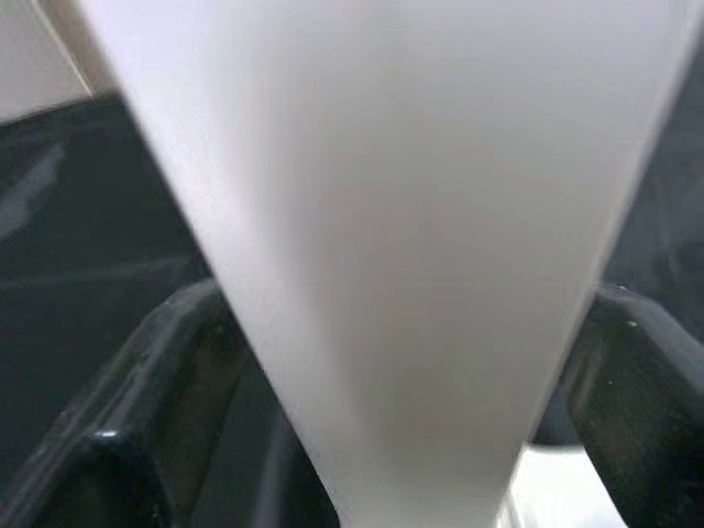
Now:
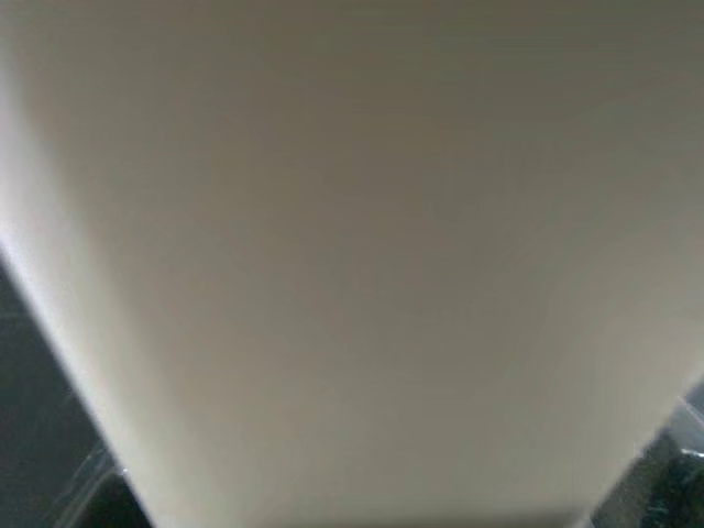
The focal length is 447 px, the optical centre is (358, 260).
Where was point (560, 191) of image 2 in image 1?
out of view
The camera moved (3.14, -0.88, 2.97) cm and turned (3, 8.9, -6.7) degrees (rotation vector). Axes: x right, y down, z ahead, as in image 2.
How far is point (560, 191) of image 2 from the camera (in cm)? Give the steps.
Match in image 1: out of view, so can't triangulate
Estimated depth ≈ 4.1 cm
